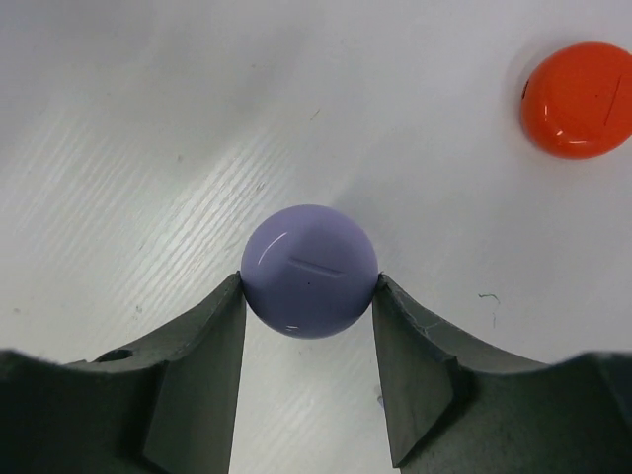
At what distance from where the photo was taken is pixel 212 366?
0.088m

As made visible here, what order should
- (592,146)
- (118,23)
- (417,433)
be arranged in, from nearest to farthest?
(417,433) → (592,146) → (118,23)

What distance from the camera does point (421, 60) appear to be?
180 millimetres

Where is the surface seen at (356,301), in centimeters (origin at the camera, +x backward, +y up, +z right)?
(-13.2, -2.2, 1.4)

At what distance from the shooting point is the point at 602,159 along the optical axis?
7.02 inches

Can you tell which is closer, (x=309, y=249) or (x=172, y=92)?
(x=309, y=249)

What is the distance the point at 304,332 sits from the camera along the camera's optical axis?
0.136 m

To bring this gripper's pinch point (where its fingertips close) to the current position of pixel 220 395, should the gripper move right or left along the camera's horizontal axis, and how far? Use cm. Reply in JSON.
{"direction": "left", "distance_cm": 2.2}

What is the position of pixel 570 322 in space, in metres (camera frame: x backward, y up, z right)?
(-0.185, -0.041, 0.123)

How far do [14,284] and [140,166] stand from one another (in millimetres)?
94

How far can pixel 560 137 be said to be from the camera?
16.4cm

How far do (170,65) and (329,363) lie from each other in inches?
6.59

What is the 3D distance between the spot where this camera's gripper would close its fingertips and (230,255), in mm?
60

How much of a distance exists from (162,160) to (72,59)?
0.221 ft

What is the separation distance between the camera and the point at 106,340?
0.659 feet

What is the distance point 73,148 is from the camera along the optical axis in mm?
194

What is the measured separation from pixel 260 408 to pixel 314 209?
122 mm

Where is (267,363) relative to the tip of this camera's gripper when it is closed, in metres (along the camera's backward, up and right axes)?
(-0.047, -0.047, -0.023)

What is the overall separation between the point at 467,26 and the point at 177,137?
14.8 cm

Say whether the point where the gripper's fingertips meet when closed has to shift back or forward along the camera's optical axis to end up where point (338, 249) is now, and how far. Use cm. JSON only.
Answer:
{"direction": "back", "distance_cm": 2.2}

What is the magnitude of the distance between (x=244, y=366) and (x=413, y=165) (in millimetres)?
131

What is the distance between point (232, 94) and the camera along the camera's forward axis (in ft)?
0.612

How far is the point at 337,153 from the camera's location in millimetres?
186

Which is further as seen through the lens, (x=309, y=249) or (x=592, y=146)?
(x=592, y=146)

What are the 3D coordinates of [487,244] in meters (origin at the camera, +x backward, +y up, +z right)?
(-0.185, -0.003, 0.082)

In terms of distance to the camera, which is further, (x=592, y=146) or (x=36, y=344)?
(x=36, y=344)

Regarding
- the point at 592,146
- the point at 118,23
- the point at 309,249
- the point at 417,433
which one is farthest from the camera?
the point at 118,23
